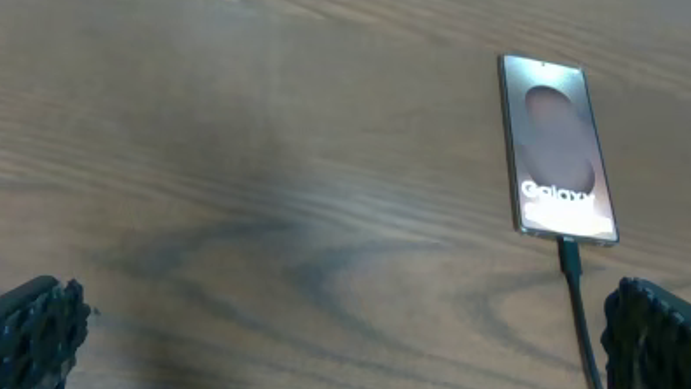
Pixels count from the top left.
gripper lateral delta to the phone: Right by 0.161 m
TCP to the phone along tool axis: 0.302 m
